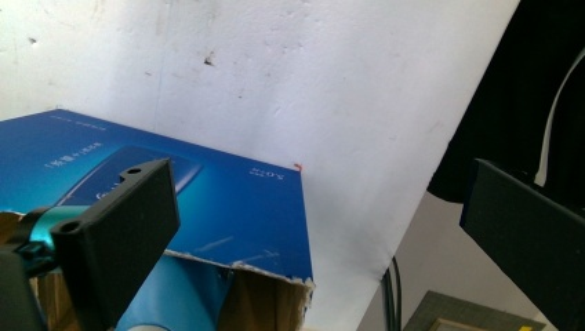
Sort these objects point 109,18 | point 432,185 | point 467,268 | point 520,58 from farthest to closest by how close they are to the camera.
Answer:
point 467,268, point 432,185, point 520,58, point 109,18

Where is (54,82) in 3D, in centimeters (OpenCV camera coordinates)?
(-22.5, -7.9, 28.0)

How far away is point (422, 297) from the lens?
1268 millimetres

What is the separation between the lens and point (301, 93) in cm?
29.3

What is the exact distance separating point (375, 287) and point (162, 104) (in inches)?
13.15

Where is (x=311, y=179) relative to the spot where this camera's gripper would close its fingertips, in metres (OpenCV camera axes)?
(0.010, 0.014, 0.215)

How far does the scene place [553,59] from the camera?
0.35 m

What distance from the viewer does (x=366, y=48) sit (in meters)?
0.28

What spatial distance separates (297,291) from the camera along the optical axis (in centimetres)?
19.1

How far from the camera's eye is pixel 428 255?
3.909ft

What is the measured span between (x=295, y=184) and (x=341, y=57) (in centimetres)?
12.7

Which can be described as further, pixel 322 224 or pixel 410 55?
pixel 322 224

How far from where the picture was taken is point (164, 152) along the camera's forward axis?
0.875ft

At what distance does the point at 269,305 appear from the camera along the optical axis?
261mm

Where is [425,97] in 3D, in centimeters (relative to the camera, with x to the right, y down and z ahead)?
(13.3, -6.8, 29.9)

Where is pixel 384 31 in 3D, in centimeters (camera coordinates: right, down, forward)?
(8.4, -12.4, 27.5)

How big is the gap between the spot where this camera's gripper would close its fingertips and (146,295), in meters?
0.12

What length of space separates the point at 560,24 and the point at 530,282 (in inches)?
15.82

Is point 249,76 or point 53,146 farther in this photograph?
point 249,76

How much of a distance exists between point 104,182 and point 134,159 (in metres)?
0.04

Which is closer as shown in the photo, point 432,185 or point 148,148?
point 148,148

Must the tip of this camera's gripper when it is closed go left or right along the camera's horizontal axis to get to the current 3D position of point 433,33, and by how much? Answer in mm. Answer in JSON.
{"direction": "right", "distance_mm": 122}

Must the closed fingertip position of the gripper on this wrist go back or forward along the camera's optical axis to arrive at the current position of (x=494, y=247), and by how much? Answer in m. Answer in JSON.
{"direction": "back", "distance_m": 0.027}

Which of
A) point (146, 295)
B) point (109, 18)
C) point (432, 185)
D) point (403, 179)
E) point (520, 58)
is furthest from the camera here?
point (432, 185)

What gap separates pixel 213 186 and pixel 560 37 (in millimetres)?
414

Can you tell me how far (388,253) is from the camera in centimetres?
36.6

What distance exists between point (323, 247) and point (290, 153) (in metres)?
0.13
